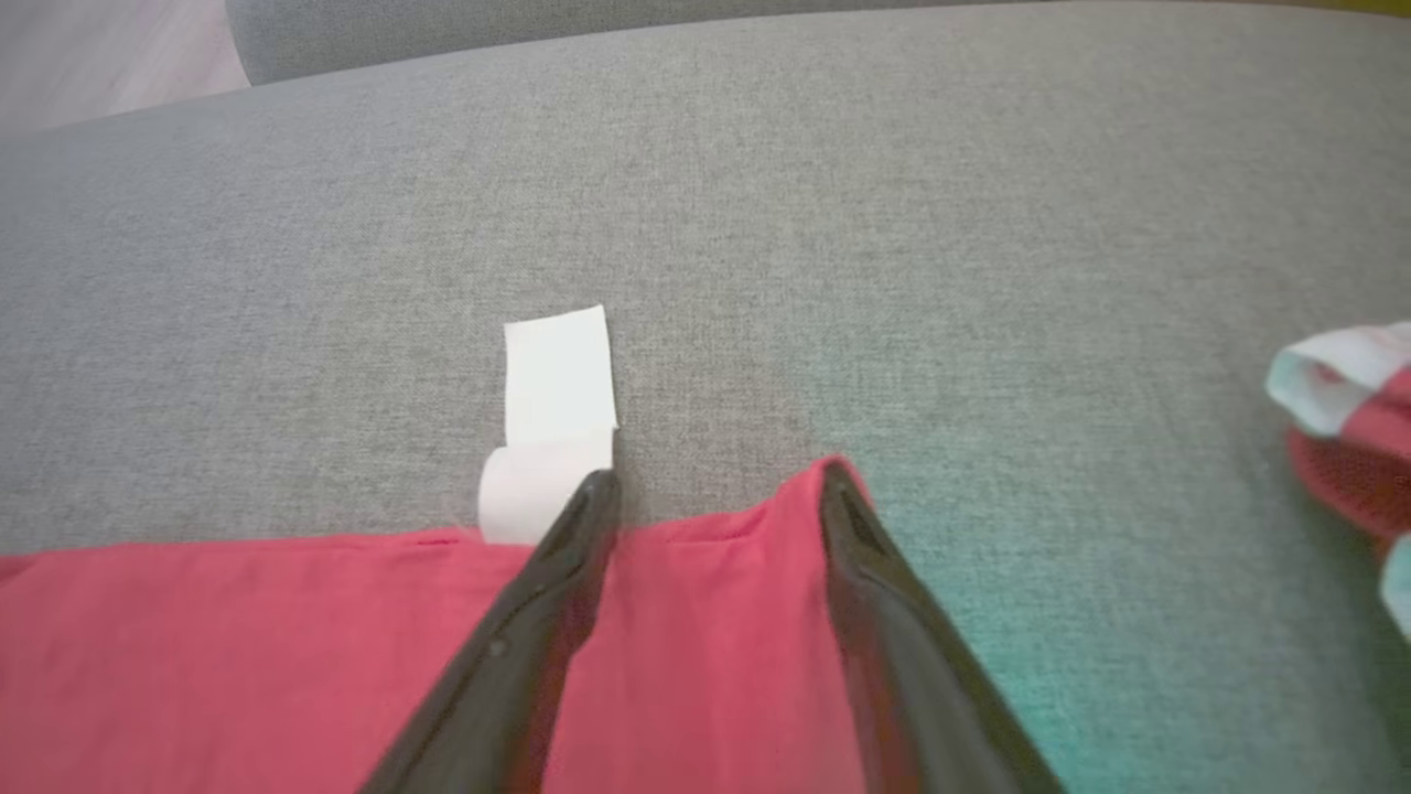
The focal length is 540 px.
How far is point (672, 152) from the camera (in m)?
0.159
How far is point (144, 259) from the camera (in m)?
0.164
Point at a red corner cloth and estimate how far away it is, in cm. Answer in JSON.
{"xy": [223, 665], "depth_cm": 10.7}
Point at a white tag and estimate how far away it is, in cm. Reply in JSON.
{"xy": [560, 415], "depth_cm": 12.4}
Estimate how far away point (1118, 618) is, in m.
0.101
